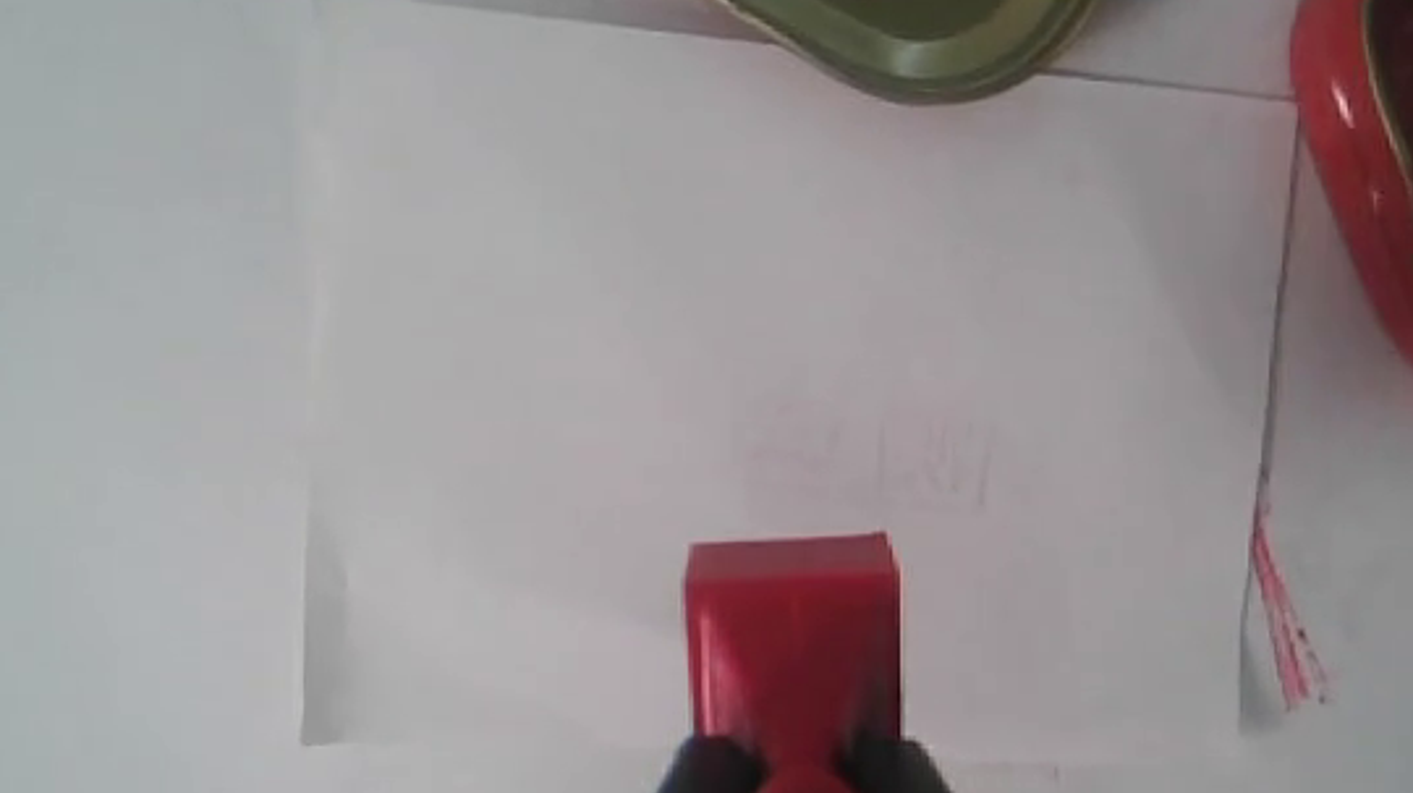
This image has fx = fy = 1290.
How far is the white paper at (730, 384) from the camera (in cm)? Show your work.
Actual span ~ 14.1 cm
Endpoints: (321, 371), (1262, 402)
Span in pixels = sqrt((1262 - 321)**2 + (402 - 371)**2) = 942 px
Distance = focal length * actual span / span in pixels = 1290 * 14.1 / 942 = 19.3 cm
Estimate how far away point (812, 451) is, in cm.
19.3
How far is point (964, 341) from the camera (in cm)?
19.5
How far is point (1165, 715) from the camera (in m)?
0.204
